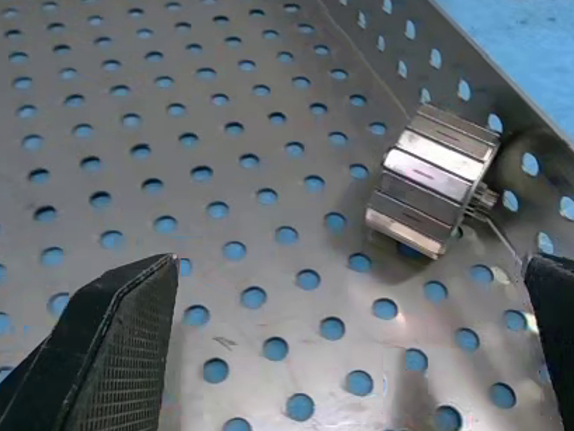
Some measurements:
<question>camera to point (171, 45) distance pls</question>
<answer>19.8 cm</answer>
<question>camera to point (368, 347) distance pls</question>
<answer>13.0 cm</answer>
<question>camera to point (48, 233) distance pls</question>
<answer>14.5 cm</answer>
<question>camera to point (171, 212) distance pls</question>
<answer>15.1 cm</answer>
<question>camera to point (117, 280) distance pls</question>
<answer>8.4 cm</answer>
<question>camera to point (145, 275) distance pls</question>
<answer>8.8 cm</answer>
